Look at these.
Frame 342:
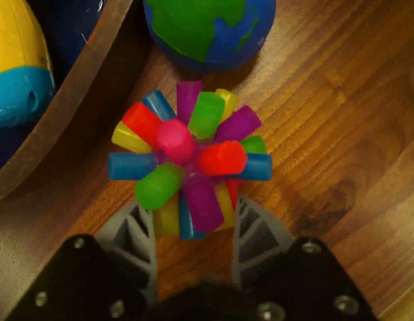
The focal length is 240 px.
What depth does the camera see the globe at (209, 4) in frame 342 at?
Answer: 8.2 centimeters
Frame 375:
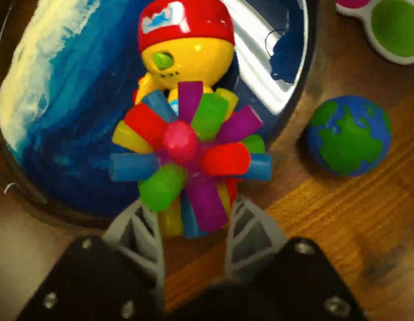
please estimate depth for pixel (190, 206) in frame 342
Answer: 10.1 centimeters
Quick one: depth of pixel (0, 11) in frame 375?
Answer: 25.6 centimeters
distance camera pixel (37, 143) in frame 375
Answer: 26.3 centimeters
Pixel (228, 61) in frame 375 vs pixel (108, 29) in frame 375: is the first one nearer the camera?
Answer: yes
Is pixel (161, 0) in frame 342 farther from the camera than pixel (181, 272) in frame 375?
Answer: no
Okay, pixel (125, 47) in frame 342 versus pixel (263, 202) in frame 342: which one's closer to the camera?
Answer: pixel (125, 47) in frame 342
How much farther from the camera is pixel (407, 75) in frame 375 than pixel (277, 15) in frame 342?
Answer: 6.4 centimeters
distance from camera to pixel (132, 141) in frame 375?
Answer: 11.0 centimeters
